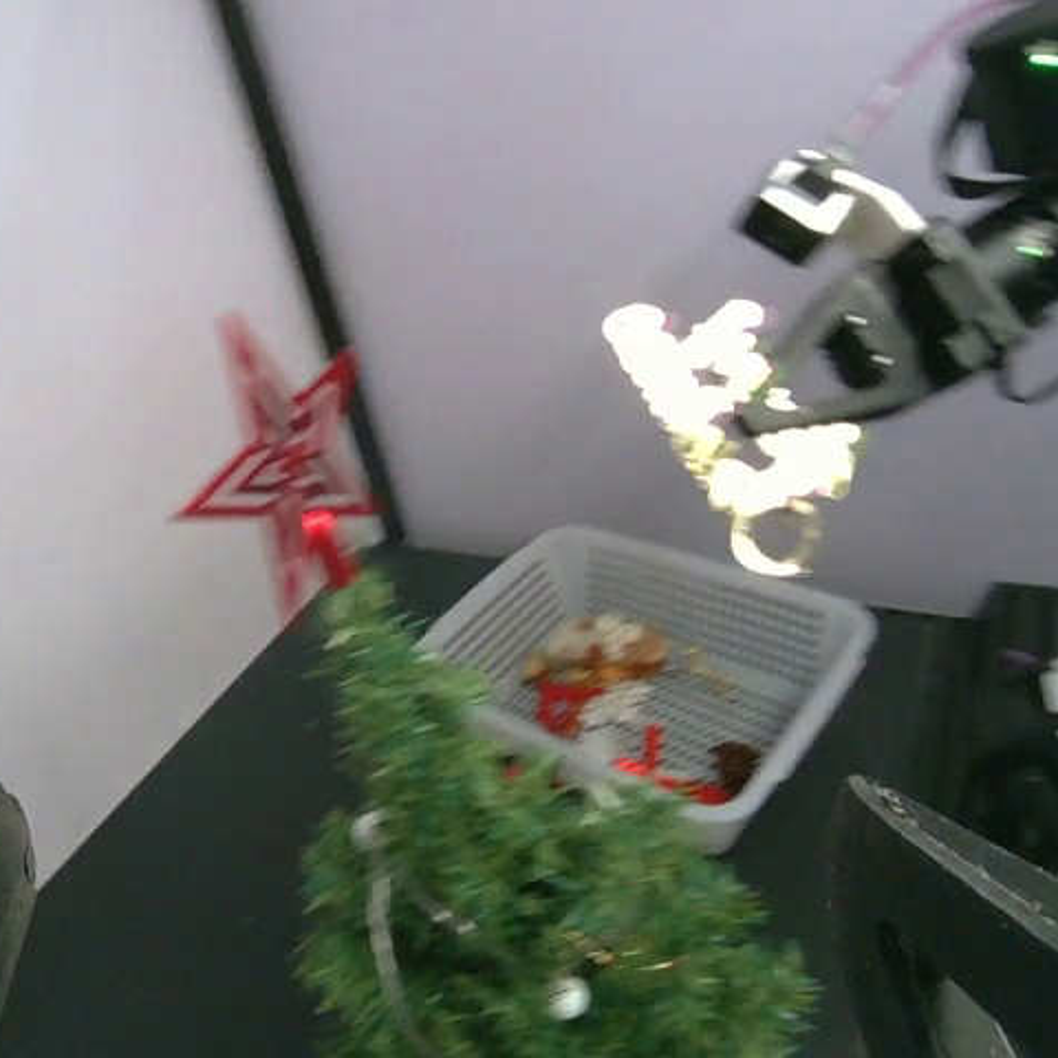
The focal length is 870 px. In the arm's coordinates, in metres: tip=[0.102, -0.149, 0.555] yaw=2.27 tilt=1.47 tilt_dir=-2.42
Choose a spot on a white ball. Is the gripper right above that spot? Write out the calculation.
White ball: at (569, 997)
Where the gripper would land: below the image
Offset right in the image ≈ -0.013 m
Offset up in the image ≈ 0.130 m
Image right, in the arm's axes = (cos(yaw), sin(yaw)) = (cos(2.27), sin(2.27)) = (-0.644, 0.765)
Image up, in the arm's axes = (-sin(yaw), cos(yaw)) = (-0.765, -0.644)
Move = offset right × image right + offset up × image up = -0.013 × (-0.644, 0.765) + 0.130 × (-0.765, -0.644) = (-0.091, -0.094) m
Target = tip + move = (0.102, -0.149) + (-0.091, -0.094) = (0.011, -0.243) m
Distance to move = √((-0.091)² + (-0.094)²) = 0.131 m
Lined up (within 0.02 m)? 0.131 ≥ 0.02, so no
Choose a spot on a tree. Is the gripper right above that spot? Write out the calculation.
Tree: at (541, 898)
Where the gripper would land: below the image
Offset right in the image ≈ -0.014 m
Offset up in the image ≈ 0.140 m
Image right, in the arm's axes = (cos(yaw), sin(yaw)) = (cos(2.27), sin(2.27)) = (-0.644, 0.765)
Image up, in the arm's axes = (-sin(yaw), cos(yaw)) = (-0.765, -0.644)
Move = offset right × image right + offset up × image up = -0.014 × (-0.644, 0.765) + 0.140 × (-0.765, -0.644) = (-0.098, -0.101) m
Target = tip + move = (0.102, -0.149) + (-0.098, -0.101) = (0.004, -0.250) m
Distance to move = √((-0.098)² + (-0.101)²) = 0.141 m
Lined up (within 0.02 m)? 0.141 ≥ 0.02, so no
